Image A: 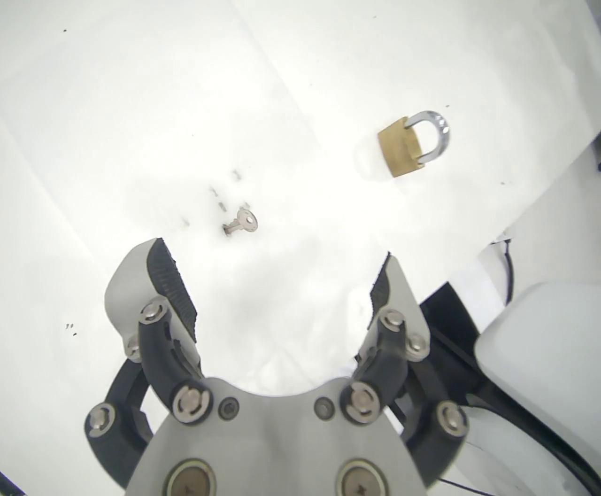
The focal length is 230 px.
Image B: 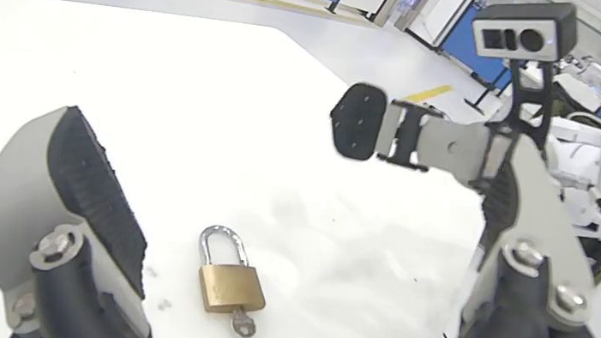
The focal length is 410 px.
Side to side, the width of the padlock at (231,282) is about 46 millimeters.
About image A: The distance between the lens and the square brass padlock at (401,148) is 189 millimeters.
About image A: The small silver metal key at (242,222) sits 190 millimeters from the camera.
